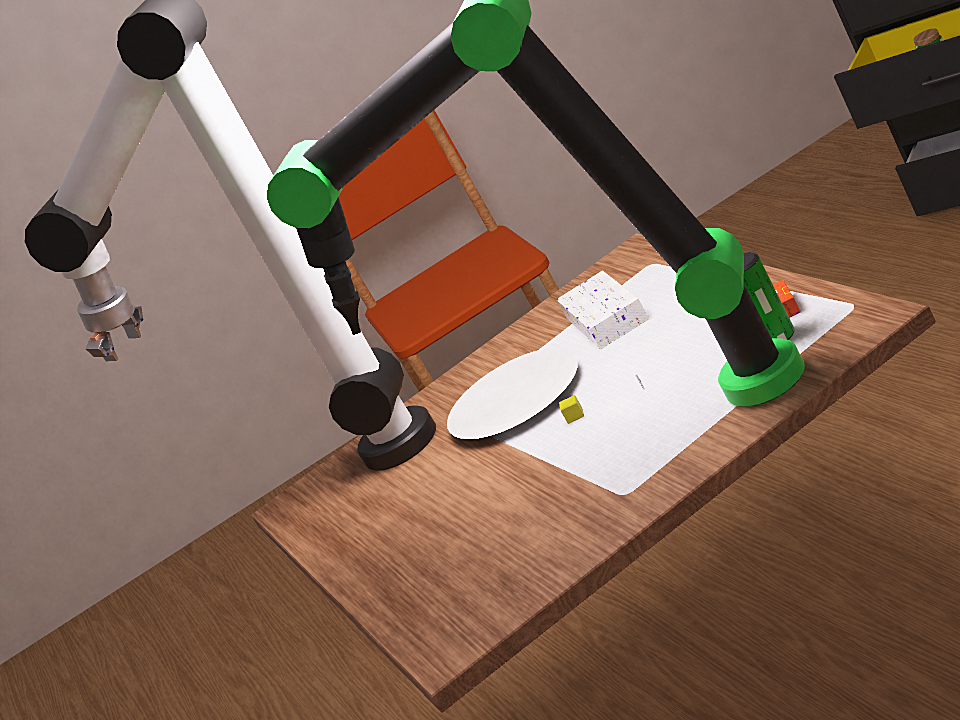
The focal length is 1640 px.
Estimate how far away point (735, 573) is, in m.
3.311
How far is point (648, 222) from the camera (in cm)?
211.6
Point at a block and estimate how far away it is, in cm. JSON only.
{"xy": [571, 409], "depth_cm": 242.3}
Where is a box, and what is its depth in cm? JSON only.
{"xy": [602, 309], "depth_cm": 261.4}
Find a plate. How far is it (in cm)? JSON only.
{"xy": [512, 393], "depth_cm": 261.1}
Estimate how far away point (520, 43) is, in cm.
200.6
